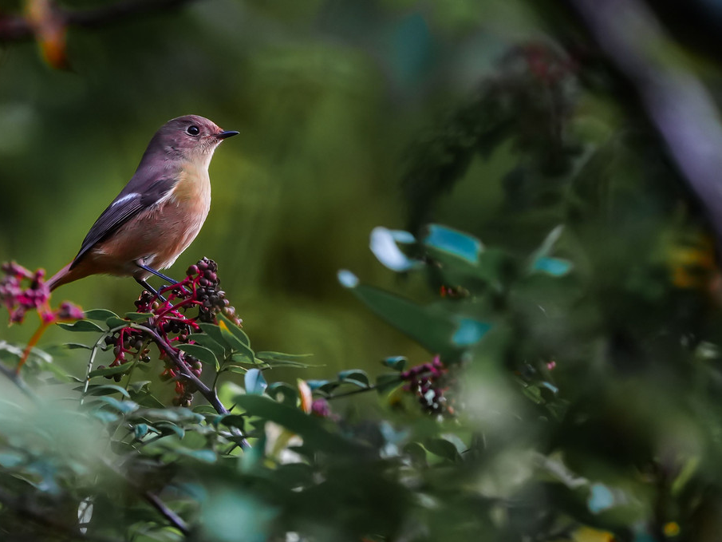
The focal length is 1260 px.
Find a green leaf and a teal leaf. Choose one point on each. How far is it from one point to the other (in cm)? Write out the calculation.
Green leaf: at (296, 423), depth ~ 54.5 cm
Teal leaf: at (411, 318), depth ~ 52.5 cm
Gap in the image plane ~ 6.7 cm
Depth gap = 54.5 - 52.5 = 2.0 cm
Straight-line distance = sqrt(gap in the image plane**2 + depth gap**2) = sqrt(6.7**2 + 2.0**2) = 7.0 cm
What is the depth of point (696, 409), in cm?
51.3
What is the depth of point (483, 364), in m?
0.512
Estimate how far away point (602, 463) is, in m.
0.506
